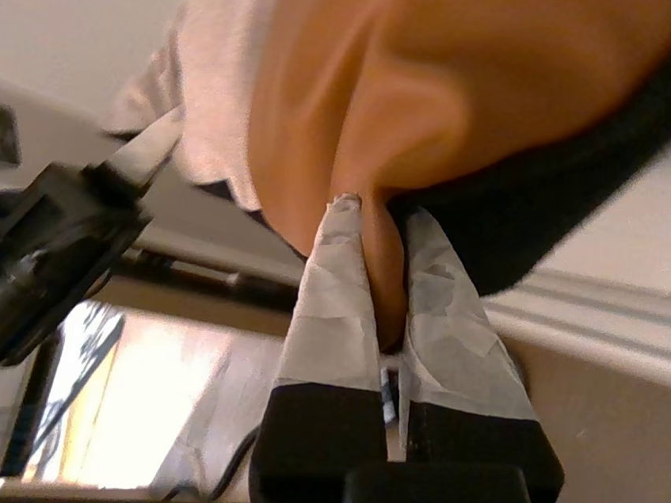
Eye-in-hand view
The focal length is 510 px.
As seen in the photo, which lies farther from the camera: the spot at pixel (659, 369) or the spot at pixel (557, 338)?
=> The spot at pixel (557, 338).
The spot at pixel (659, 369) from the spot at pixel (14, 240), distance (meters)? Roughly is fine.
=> 0.69m.
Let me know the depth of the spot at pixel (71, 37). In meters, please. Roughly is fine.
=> 0.54m.
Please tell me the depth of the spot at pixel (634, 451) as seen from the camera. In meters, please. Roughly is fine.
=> 0.69m.
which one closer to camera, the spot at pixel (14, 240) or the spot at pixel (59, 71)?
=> The spot at pixel (14, 240).
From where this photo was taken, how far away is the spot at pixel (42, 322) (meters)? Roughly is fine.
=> 0.31m.
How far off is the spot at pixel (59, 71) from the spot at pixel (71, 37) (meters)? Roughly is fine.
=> 0.04m.
